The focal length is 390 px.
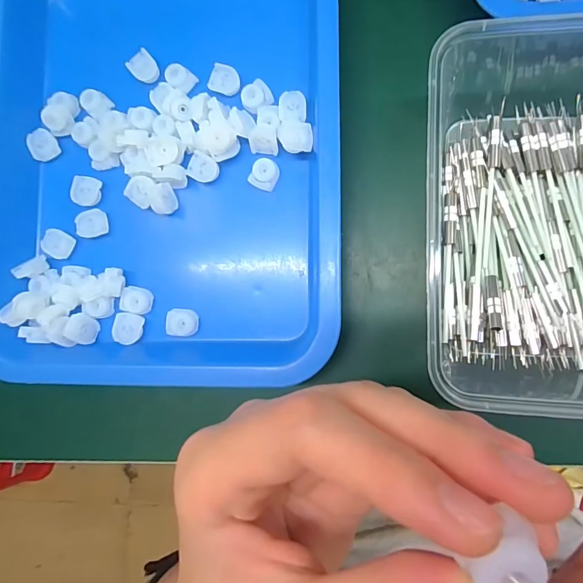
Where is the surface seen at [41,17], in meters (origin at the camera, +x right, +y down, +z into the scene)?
(-0.167, -0.186, 0.276)

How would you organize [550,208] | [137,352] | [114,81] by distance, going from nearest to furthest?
[550,208] → [137,352] → [114,81]

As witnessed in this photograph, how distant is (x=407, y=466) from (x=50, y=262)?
26.9 cm

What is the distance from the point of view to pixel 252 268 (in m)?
0.247

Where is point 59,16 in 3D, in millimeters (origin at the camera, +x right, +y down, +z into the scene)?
(-160, -194, 285)

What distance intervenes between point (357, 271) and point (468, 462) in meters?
0.163

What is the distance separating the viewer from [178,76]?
25.2 centimetres

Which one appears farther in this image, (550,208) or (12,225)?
(12,225)

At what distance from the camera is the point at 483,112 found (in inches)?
8.24

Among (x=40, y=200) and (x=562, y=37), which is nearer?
(x=562, y=37)

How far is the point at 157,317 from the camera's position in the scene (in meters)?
0.258

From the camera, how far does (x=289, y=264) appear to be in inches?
9.47

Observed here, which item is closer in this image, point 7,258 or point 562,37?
point 562,37

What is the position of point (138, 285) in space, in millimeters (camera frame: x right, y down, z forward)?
(-94, -4, 260)

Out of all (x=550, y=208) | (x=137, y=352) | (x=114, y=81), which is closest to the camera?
(x=550, y=208)

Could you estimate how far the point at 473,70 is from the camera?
8.52 inches

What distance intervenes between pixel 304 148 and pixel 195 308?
0.118 m

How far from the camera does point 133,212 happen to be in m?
0.258

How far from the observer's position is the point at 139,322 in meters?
0.256

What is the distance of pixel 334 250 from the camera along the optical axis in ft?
0.679

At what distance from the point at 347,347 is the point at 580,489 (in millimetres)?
275

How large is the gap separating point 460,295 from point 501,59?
5.70 inches
